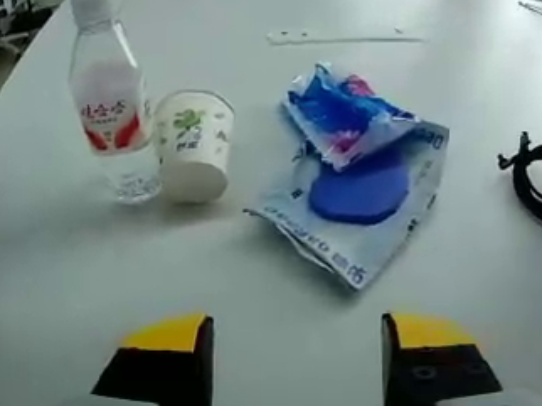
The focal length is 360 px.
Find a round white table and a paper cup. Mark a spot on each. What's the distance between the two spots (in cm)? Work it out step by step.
Round white table: at (255, 317), depth: about 22.0 cm
Paper cup: at (194, 147), depth: about 25.8 cm
Difference in the image plane: about 12.4 cm
Depth difference = 25.8 - 22.0 = 3.8 cm
Distance = sqrt(difference in the image plane^2 + depth difference^2) = sqrt(12.4^2 + 3.8^2) = 13.0 cm
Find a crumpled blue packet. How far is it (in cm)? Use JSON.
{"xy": [340, 110], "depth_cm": 34.3}
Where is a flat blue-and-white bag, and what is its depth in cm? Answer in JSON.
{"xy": [357, 201], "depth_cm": 29.1}
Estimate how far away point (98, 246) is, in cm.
24.3
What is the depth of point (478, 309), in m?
0.230
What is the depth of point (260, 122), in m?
0.378
